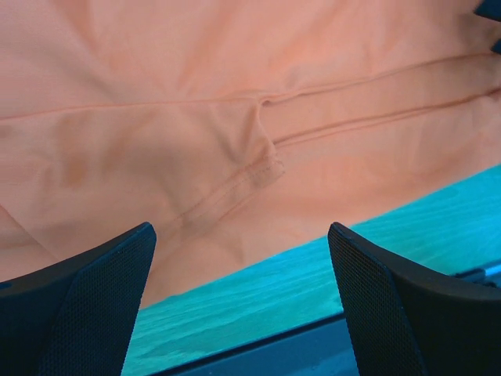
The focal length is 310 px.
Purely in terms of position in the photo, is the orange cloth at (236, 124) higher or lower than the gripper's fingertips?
higher
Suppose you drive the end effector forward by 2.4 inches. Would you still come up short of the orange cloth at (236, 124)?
yes
